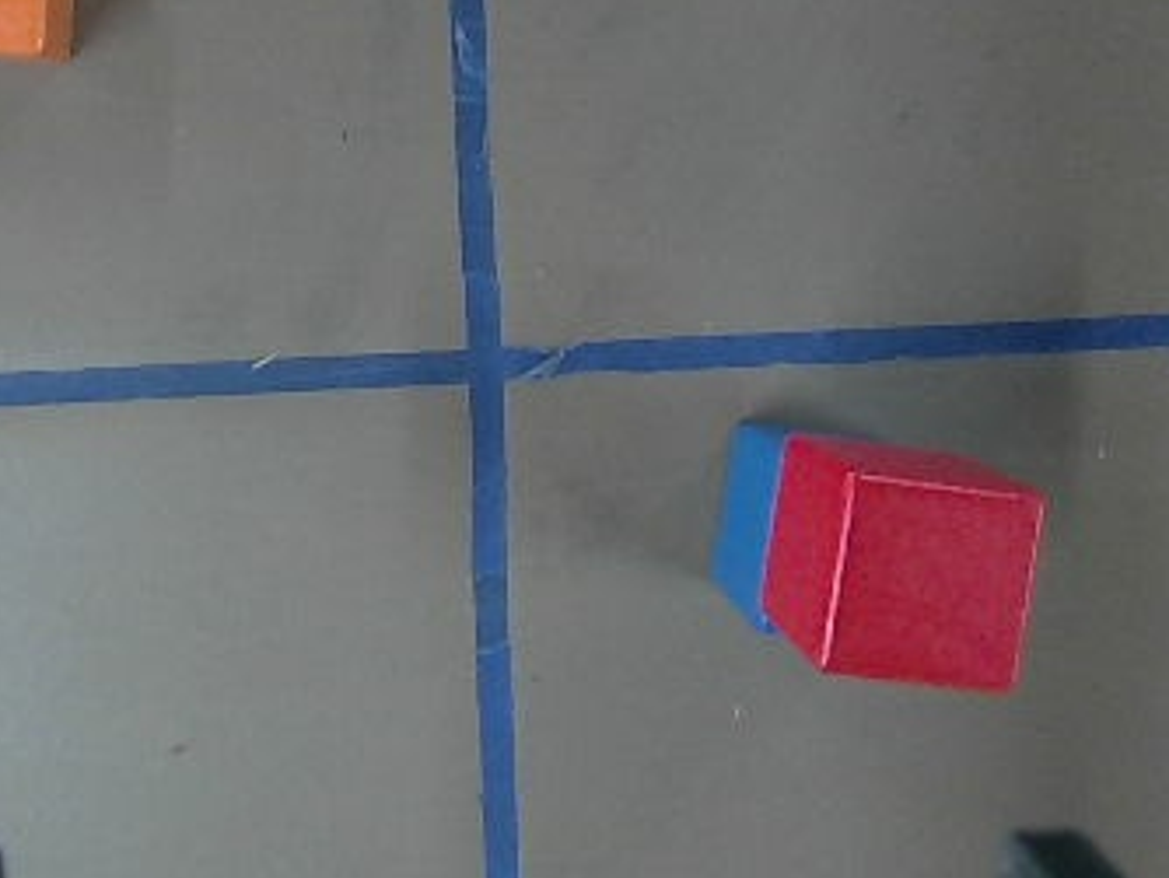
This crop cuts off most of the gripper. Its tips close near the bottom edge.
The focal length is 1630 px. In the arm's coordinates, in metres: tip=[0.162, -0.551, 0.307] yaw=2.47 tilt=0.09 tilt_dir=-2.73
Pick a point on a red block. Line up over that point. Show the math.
Red block: pixel (904, 550)
Where the gripper would land: (371, 460)
Gap right in the image ≈ 0.120 m
Gap up in the image ≈ -0.012 m
Image right, in the arm's axes = (cos(yaw), sin(yaw)) = (cos(2.47), sin(2.47)) = (-0.783, 0.622)
Image up, in the arm's axes = (-sin(yaw), cos(yaw)) = (-0.622, -0.783)
Move = gap right * image right + gap up * image up = 0.120 * (-0.783, 0.622) + (-0.012) * (-0.622, -0.783) = (-0.086, 0.084) m
Goal = tip + move = (0.162, -0.551) + (-0.086, 0.084) = (0.076, -0.467) m
Distance to move = sqrt((-0.086)^2 + 0.084^2) = 0.120 m
Lined up to begin with (within 0.02 m)? 0.120 >= 0.02, so no
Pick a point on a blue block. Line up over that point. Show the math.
Blue block: pixel (757, 449)
Where the gripper would land: (371, 460)
Gap right in the image ≈ 0.106 m
Gap up in the image ≈ 0.003 m
Image right, in the arm's axes = (cos(yaw), sin(yaw)) = (cos(2.47), sin(2.47)) = (-0.783, 0.622)
Image up, in the arm's axes = (-sin(yaw), cos(yaw)) = (-0.622, -0.783)
Move = gap right * image right + gap up * image up = 0.106 * (-0.783, 0.622) + 0.003 * (-0.622, -0.783) = (-0.085, 0.064) m
Goal = tip + move = (0.162, -0.551) + (-0.085, 0.064) = (0.077, -0.487) m
Distance to move = sqrt((-0.085)^2 + 0.064^2) = 0.106 m
Lined up to begin with (within 0.02 m)? 0.106 >= 0.02, so no
